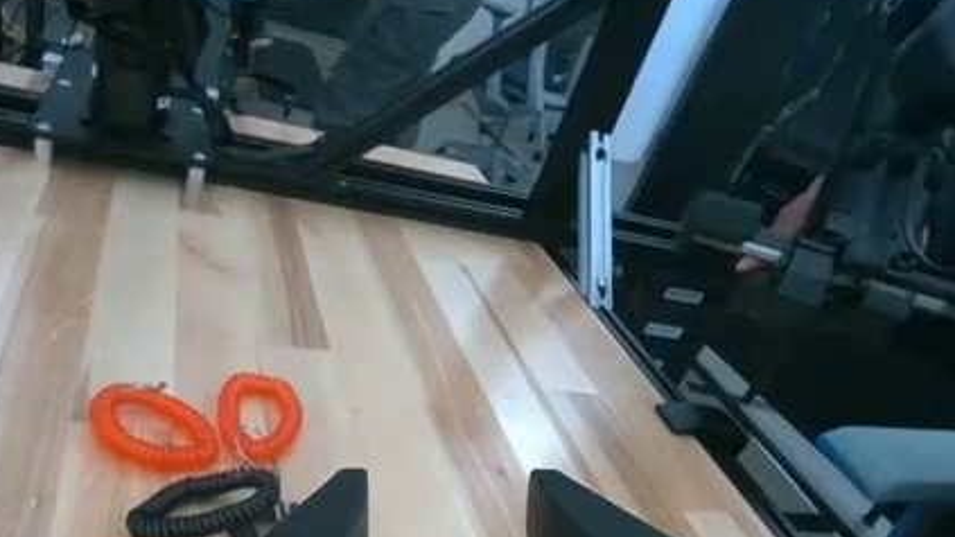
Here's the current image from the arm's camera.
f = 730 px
<question>Considering only horizontal position, should the orange-red spring keychain seen at (163, 459) be moved right or left to be centred in the frame?</question>
<answer>Right</answer>
<question>Fingers open to 3 centimeters. Is the orange-red spring keychain seen at (163, 459) narrow enough for them?</question>
<answer>No</answer>
